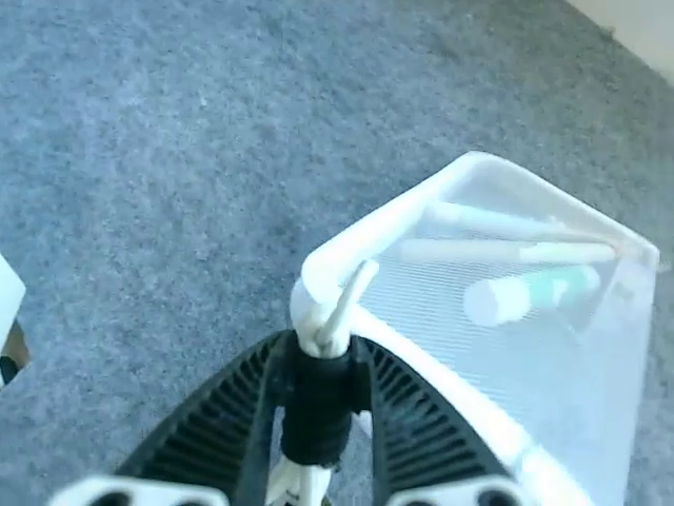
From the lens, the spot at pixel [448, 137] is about 33.9 cm away.
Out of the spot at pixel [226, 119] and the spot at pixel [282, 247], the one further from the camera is the spot at pixel [226, 119].
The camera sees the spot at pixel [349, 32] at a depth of 38.3 cm.
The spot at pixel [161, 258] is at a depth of 23.8 cm.
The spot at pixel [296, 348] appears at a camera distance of 11.9 cm.
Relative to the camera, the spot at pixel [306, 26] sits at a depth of 37.4 cm.
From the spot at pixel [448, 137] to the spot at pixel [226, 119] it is 15.3 cm.
